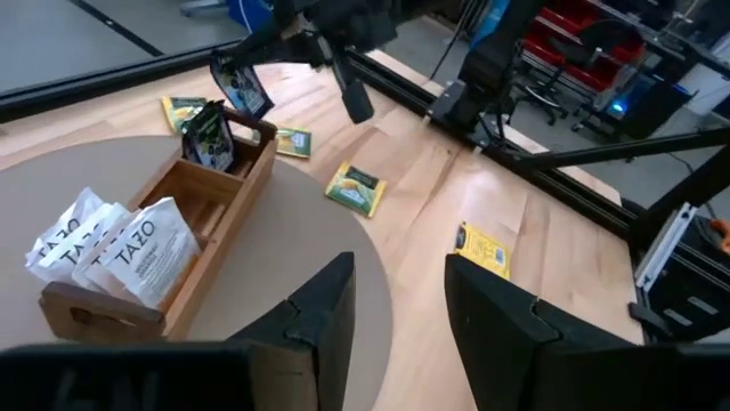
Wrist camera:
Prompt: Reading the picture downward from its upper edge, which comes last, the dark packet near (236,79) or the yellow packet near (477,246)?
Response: The yellow packet

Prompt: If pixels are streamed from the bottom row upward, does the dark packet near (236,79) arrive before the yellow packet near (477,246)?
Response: No

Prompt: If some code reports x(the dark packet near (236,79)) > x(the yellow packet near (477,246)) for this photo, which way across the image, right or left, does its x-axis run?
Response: Left

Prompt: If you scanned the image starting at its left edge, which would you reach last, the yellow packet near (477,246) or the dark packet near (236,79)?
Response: The yellow packet

